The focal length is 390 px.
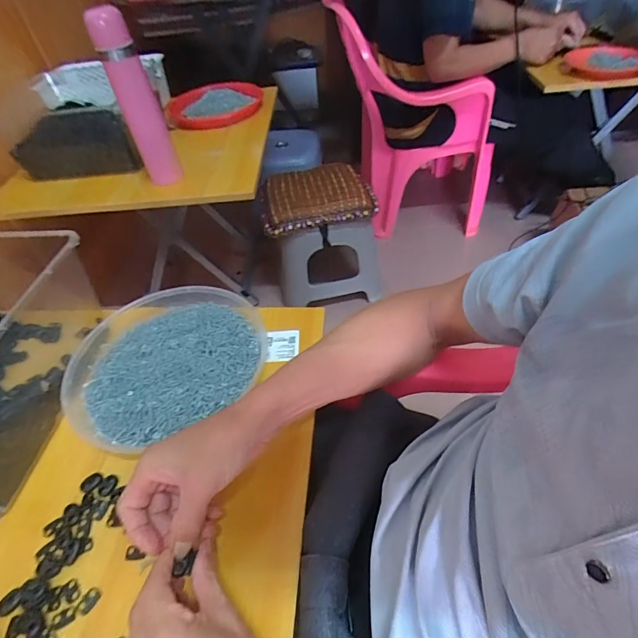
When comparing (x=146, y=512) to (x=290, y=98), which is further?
(x=290, y=98)

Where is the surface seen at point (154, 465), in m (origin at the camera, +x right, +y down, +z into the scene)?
(-0.129, 0.115, 0.310)

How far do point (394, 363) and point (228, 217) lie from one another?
3.292ft

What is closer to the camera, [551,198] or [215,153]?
[215,153]

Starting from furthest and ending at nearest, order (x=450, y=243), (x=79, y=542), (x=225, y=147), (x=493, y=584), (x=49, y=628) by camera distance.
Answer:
1. (x=450, y=243)
2. (x=225, y=147)
3. (x=79, y=542)
4. (x=49, y=628)
5. (x=493, y=584)

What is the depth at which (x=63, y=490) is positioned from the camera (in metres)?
0.40

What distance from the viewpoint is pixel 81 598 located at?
33.4 cm

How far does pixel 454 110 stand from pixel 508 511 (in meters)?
1.16

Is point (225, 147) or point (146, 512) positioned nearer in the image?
point (146, 512)

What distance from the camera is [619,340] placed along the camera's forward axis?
0.733 feet

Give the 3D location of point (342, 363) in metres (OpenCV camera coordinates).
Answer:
(0.023, 0.044, 0.386)

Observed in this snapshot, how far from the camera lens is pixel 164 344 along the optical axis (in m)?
0.50

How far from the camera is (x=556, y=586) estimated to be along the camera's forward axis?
204 millimetres

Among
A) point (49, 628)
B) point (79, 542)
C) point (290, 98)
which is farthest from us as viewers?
point (290, 98)

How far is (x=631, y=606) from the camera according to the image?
173mm

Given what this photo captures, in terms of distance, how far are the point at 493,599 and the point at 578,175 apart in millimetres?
1514

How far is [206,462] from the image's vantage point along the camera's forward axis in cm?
30.5

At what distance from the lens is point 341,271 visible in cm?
116.0

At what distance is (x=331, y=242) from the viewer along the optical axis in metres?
1.07

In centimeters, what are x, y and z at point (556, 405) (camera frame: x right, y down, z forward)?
(14.6, 5.3, 24.3)

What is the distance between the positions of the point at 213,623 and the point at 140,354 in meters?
0.32

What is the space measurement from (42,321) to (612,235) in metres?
0.66

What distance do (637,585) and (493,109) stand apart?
50.05 inches
